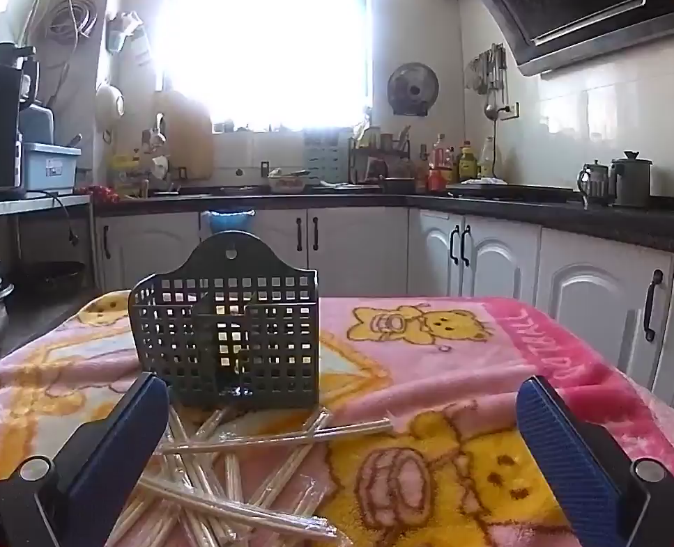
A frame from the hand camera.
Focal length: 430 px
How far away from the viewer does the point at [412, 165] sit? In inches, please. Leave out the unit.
83.3
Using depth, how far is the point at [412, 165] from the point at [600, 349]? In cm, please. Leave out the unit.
156.0
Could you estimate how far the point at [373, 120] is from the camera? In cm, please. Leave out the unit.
215.1
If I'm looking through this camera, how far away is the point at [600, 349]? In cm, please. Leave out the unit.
73.2
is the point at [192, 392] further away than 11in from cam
Yep
